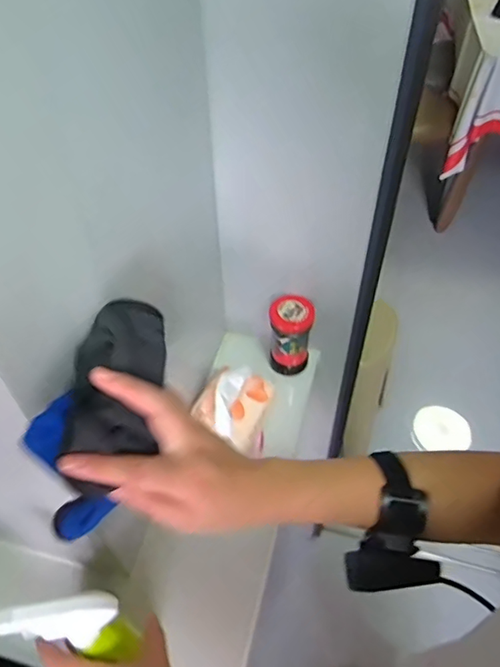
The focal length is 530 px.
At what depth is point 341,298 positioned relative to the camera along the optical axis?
0.778 metres

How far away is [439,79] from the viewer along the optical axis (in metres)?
2.293

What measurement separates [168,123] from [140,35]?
94 mm

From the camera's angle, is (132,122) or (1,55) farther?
(132,122)

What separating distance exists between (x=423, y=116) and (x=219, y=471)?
2.051m

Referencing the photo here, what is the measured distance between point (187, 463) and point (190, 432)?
2.1 centimetres

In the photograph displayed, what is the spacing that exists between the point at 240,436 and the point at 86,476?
0.374 meters

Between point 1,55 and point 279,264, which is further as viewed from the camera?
point 279,264

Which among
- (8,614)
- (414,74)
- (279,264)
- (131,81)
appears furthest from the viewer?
(279,264)

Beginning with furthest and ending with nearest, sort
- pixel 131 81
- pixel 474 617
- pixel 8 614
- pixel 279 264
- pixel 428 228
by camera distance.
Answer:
pixel 428 228 → pixel 474 617 → pixel 279 264 → pixel 131 81 → pixel 8 614

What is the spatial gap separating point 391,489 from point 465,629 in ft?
3.433

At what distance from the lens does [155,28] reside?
1.760 ft

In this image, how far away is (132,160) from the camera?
0.637 meters

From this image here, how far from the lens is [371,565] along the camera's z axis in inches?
15.97

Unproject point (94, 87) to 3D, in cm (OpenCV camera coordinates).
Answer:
(-17.0, -27.0, 57.8)

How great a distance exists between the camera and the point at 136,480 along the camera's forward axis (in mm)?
340

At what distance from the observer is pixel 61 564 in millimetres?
645

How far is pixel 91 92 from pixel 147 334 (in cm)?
35.5

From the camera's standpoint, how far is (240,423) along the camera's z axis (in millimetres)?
697

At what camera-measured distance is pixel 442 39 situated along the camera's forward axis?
7.604 ft

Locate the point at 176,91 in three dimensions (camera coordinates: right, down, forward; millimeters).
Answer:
(-81, -266, 581)

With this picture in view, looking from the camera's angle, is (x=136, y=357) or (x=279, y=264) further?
(x=279, y=264)

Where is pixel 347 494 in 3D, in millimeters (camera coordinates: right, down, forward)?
(75, 122, 402)
